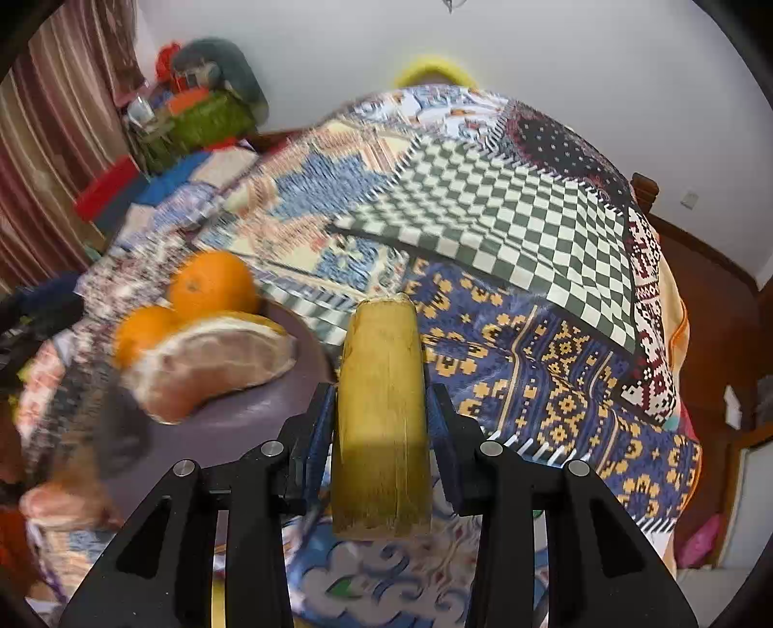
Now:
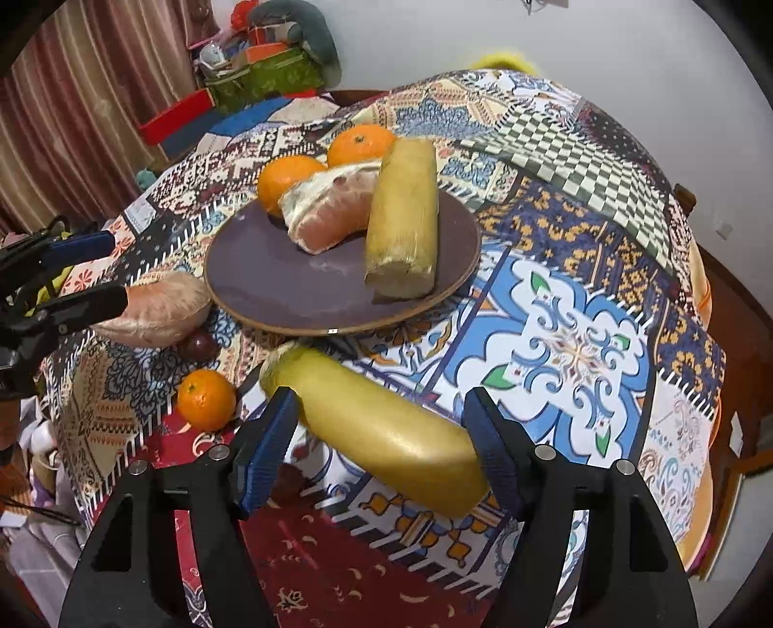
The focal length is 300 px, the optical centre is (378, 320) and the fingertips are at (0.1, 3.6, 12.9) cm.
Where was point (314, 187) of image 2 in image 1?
[149, 368]
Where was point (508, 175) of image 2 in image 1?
[395, 262]
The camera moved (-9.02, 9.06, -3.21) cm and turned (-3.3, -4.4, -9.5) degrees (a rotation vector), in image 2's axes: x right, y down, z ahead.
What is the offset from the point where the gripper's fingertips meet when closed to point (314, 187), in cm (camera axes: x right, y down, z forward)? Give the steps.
Same point in image 1: (149, 368)
Lens distortion: too large to triangulate
Depth by eye ≈ 18.7 cm
Right of the camera ≈ -4.3 cm
Down from the camera ≈ -9.0 cm
From the fingertips = (right, down, depth) - fingertips = (-4.3, -9.0, 18.7) - (0.1, 3.6, 12.9) = (-4.4, -12.6, 5.8) cm
Between the fingers? no
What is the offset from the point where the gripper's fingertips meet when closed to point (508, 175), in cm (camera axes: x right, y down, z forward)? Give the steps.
Same point in image 1: (395, 262)
Lens distortion: too large to triangulate
Depth by eye ≈ 24.9 cm
Right of the camera ≈ 12.8 cm
Down from the camera ≈ -14.2 cm
From the fingertips = (right, down, depth) - fingertips = (12.8, -14.2, 24.9) - (0.1, 3.6, 12.9) = (12.7, -17.8, 12.0) cm
Between the fingers? no
